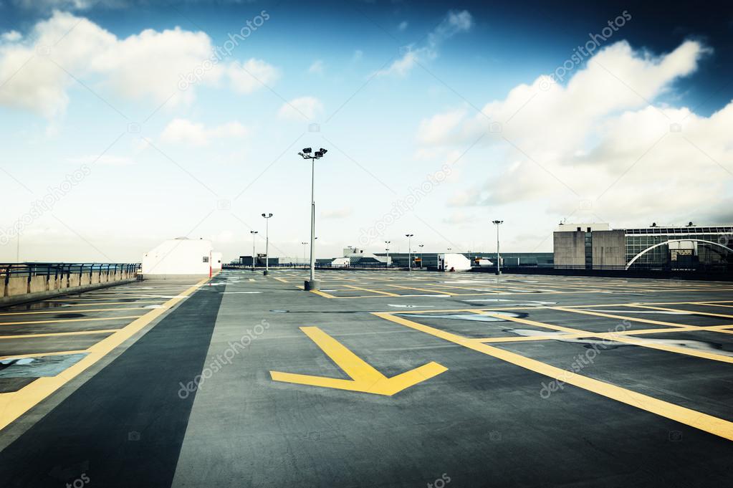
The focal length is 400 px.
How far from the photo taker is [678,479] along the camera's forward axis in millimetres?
3107

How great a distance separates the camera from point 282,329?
1005 cm

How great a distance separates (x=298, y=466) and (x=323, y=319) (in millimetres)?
8602

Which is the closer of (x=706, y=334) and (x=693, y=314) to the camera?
(x=706, y=334)

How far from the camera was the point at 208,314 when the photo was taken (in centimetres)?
1274

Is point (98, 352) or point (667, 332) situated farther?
point (667, 332)

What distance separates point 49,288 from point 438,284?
2472 centimetres

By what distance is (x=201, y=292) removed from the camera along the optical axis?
22.5m

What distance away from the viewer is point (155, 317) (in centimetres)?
1188

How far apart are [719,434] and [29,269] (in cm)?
2343

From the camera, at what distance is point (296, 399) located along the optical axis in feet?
16.1

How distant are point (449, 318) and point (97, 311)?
11.7 metres

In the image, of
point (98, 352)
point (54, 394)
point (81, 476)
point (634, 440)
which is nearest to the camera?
point (81, 476)

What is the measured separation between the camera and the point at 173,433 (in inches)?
154

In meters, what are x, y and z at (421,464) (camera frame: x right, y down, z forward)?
(0.46, 1.86, 3.34)

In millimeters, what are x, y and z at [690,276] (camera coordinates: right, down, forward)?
(34614, 3446, 42438)

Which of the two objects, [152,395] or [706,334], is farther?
[706,334]

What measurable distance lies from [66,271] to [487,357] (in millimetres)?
24683

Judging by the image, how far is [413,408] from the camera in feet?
15.3

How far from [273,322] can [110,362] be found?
188 inches

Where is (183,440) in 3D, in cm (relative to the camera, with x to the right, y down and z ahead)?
(-174, 187, 378)

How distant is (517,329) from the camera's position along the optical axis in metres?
10.1

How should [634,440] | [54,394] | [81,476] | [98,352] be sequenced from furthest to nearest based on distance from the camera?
[98,352], [54,394], [634,440], [81,476]
